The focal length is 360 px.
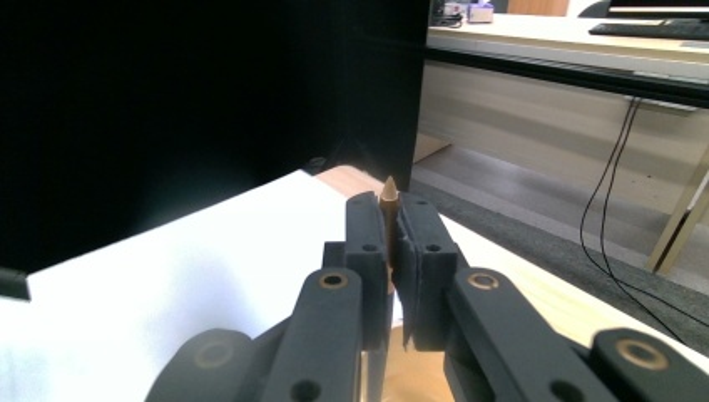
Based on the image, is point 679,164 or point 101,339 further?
point 679,164

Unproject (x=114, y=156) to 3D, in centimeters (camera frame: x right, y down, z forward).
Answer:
(-68.1, -12.8, 102.7)

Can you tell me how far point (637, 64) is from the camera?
3.497ft

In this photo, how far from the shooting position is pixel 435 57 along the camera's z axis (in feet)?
3.848

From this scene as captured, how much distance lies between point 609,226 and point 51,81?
192.0 centimetres

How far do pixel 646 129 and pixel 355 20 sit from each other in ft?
3.416

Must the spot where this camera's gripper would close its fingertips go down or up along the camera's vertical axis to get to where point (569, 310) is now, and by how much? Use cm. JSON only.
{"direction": "down", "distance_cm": 11.3}

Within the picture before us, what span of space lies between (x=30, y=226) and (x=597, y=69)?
152.1cm

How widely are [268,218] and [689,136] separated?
126.3cm

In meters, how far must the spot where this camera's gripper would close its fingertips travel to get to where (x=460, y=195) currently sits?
1.781

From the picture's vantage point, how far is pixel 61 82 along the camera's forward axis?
0.885 metres

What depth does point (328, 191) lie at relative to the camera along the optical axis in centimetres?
59.2

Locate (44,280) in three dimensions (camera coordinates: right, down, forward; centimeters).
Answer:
(-38.8, 9.9, 45.2)

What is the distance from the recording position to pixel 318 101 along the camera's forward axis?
57.65 inches

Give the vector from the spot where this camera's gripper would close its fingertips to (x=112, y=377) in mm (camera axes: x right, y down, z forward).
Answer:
(-234, 157, 225)

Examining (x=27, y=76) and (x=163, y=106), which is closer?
(x=27, y=76)

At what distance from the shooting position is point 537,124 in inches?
54.43

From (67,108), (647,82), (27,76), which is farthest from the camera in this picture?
(67,108)

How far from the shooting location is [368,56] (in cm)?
135.1

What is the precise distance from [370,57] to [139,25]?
75.0cm

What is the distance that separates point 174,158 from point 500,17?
62.07 inches

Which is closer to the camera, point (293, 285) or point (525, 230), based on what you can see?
point (293, 285)

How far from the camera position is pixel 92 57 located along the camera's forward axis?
908 millimetres

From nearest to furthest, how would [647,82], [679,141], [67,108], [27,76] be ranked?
[647,82] < [27,76] < [67,108] < [679,141]

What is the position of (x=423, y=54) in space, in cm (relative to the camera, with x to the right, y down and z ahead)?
(23.4, -48.6, 119.7)

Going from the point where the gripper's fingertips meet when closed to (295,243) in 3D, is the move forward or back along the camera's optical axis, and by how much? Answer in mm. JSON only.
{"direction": "forward", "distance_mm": 374}

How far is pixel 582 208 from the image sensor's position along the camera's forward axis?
1597mm
